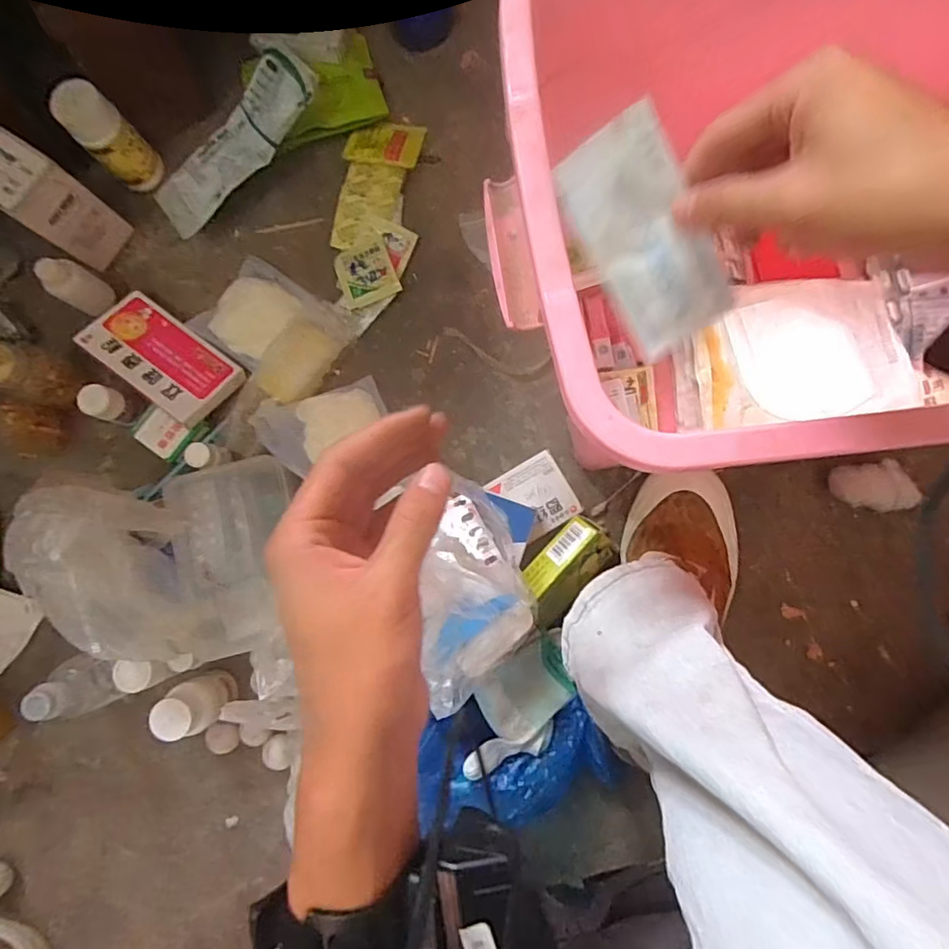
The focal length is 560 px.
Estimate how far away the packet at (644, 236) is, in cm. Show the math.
Edge pixels: (594, 132), (689, 339)
True span ≈ 11.9 cm
Apparent span = √((689 − 594)² + (339 − 132)²) = 228 px
Depth = focal length × true span ÷ apparent span = 560 × 11.9 ÷ 228 = 29.2 cm
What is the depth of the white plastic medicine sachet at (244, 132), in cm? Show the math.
Edge pixels: (301, 60), (174, 228)
True span ≈ 21.7 cm
Apparent span = √((301 − 174)² + (228 − 60)²) = 211 px
Depth = focal length × true span ÷ apparent span = 560 × 21.7 ÷ 211 = 57.6 cm
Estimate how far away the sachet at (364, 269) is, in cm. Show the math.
Edge pixels: (353, 247), (377, 304)
True span ≈ 6.4 cm
Apparent span = √((377 − 353)² + (304 − 247)²) = 62 px
Depth = focal length × true span ÷ apparent span = 560 × 6.4 ÷ 62 = 57.8 cm
